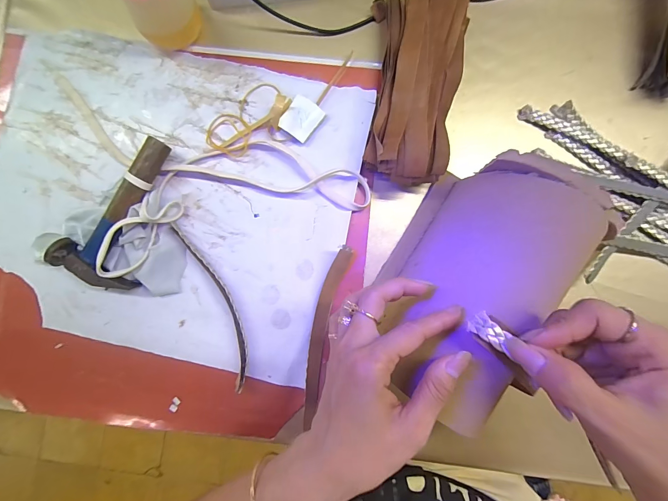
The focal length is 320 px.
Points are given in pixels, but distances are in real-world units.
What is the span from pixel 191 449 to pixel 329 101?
1.21 metres

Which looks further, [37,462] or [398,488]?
[37,462]

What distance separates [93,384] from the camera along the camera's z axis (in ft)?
1.05

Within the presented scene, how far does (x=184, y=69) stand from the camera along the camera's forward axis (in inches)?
13.20

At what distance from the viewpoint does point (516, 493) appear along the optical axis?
1.136 feet

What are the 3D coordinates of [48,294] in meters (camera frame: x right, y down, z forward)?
(-0.302, 0.046, 0.327)

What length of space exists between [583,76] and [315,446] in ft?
1.46

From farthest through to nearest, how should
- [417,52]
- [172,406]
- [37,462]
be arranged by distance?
1. [37,462]
2. [172,406]
3. [417,52]

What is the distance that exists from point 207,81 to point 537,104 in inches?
14.08

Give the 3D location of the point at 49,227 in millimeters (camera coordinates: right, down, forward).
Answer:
(-304, -24, 329)

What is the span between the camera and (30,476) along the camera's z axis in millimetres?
1048

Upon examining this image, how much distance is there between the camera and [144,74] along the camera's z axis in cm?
33.4

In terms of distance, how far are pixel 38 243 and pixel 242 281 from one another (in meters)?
0.21

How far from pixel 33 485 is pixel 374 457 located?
1.47 meters

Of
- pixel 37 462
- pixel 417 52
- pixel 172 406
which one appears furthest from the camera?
pixel 37 462

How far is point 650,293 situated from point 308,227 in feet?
1.21

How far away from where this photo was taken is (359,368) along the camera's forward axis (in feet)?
0.64

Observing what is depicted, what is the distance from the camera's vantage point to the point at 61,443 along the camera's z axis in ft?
3.27

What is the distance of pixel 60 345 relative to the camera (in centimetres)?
32.5

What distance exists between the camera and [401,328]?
0.690 ft

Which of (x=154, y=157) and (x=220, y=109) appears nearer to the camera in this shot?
(x=154, y=157)

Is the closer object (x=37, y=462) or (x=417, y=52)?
(x=417, y=52)

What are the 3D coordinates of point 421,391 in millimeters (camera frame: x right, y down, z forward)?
(54, 87, 203)
